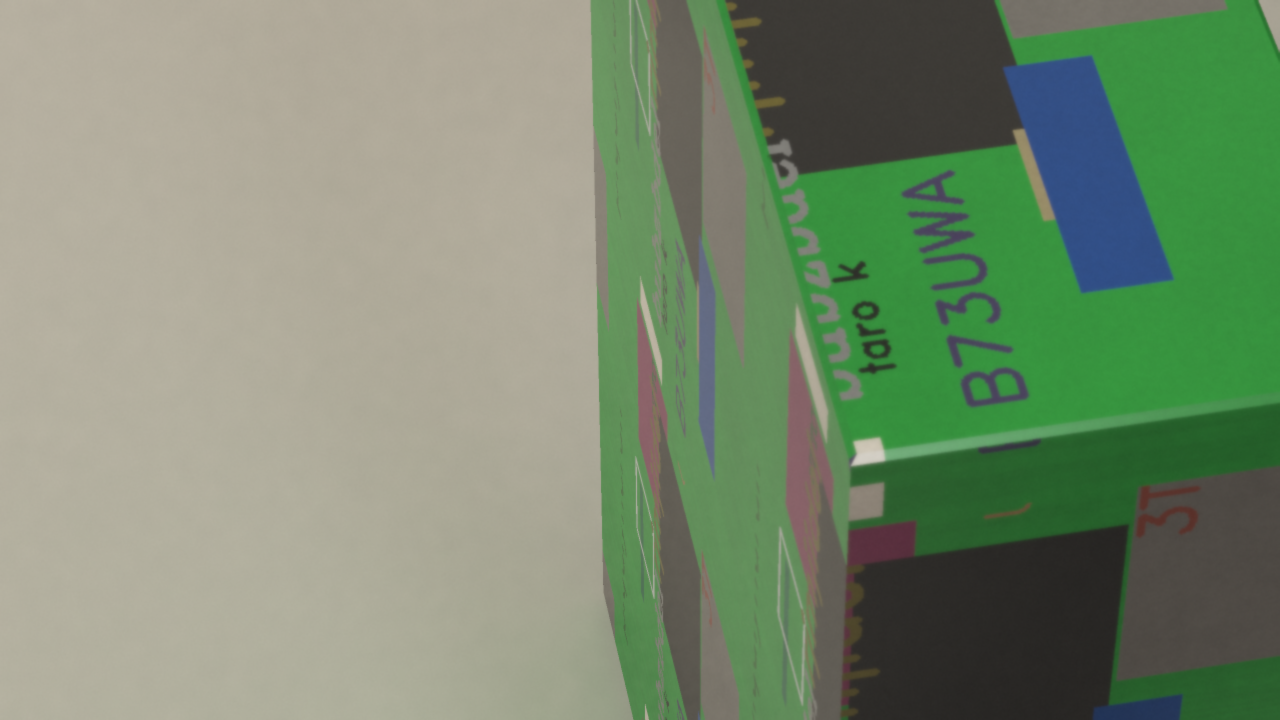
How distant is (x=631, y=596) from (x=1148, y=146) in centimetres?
20.6

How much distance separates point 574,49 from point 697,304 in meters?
0.250

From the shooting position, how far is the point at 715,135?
20.49 inches

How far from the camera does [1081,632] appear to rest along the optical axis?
486 mm

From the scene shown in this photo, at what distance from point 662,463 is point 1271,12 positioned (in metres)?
0.233

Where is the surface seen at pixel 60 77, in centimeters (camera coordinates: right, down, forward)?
(-10.2, -5.0, 79.7)

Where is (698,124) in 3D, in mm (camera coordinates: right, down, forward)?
(7, -28, 533)

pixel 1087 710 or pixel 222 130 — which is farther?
pixel 222 130

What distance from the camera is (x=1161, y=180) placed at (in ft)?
1.589

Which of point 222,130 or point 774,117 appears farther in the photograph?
point 222,130

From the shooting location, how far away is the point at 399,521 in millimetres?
728

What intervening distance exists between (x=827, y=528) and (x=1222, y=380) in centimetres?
4.5

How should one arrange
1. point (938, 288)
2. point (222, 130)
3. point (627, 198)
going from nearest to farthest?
point (938, 288)
point (627, 198)
point (222, 130)

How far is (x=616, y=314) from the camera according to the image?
2.113ft

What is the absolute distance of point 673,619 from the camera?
0.628m

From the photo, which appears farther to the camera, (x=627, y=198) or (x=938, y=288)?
(x=627, y=198)

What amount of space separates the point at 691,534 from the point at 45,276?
0.204m

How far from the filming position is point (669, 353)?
591 millimetres

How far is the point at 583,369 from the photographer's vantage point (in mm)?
750

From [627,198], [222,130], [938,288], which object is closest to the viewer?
[938,288]

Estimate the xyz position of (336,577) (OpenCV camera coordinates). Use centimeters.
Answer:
(-4.8, 3.5, 72.0)

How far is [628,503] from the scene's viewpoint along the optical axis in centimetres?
66.3

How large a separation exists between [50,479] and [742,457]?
0.740 ft
